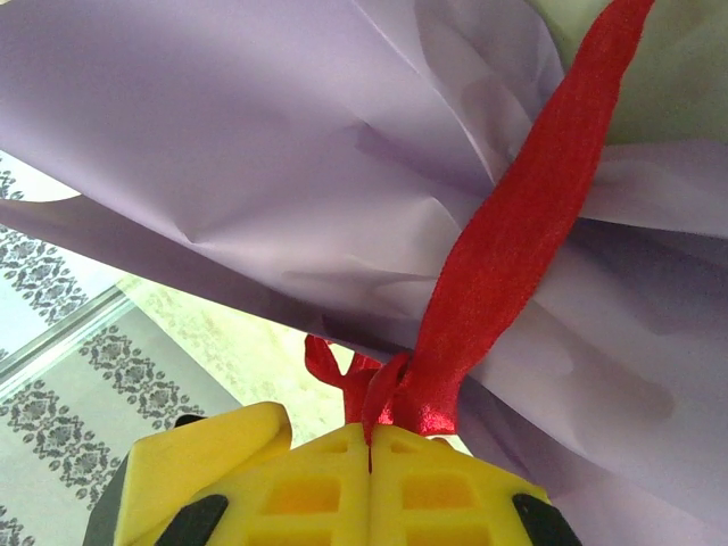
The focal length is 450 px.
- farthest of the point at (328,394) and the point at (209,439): The point at (328,394)
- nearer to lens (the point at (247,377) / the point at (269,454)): The point at (269,454)
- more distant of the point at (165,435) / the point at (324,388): The point at (324,388)
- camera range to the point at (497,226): 8.9 centimetres
